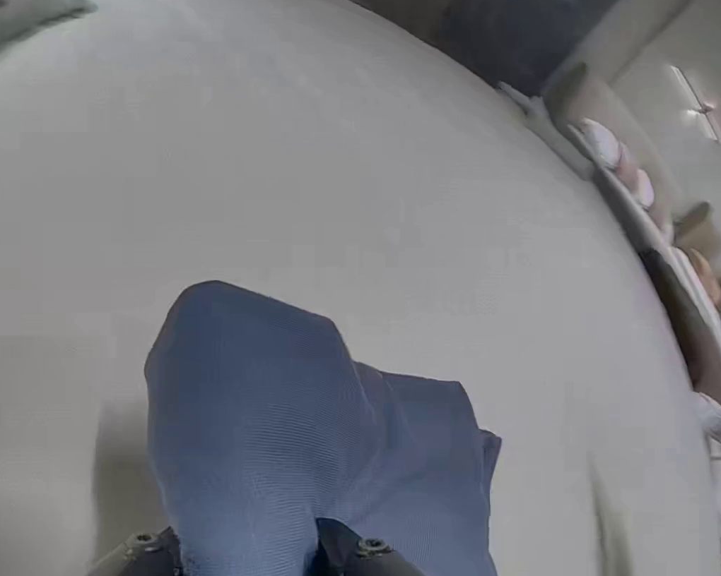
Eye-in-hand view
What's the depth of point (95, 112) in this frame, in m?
Around 0.244m.

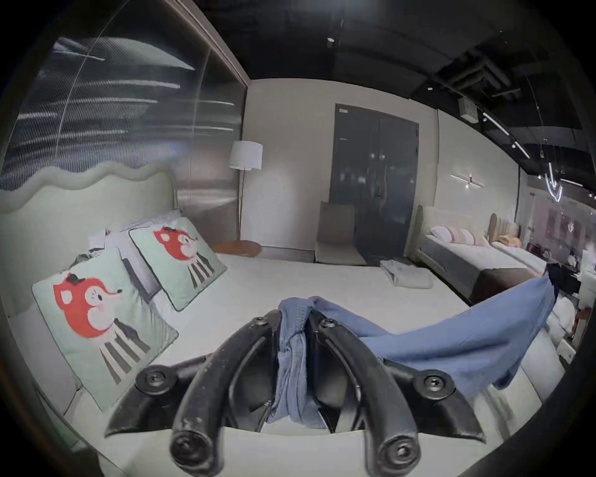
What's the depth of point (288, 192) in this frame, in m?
Around 2.537m.

